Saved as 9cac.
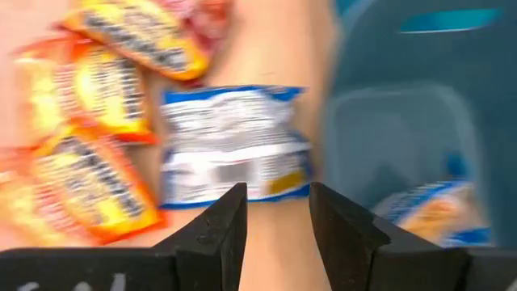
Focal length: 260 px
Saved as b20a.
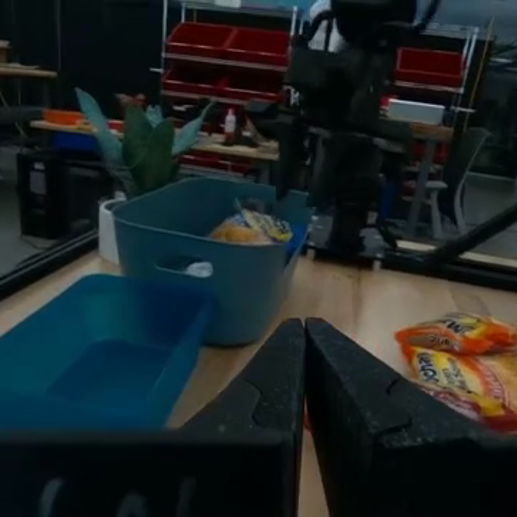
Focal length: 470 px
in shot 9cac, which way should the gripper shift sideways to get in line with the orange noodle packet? left
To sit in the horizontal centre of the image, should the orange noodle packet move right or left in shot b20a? left
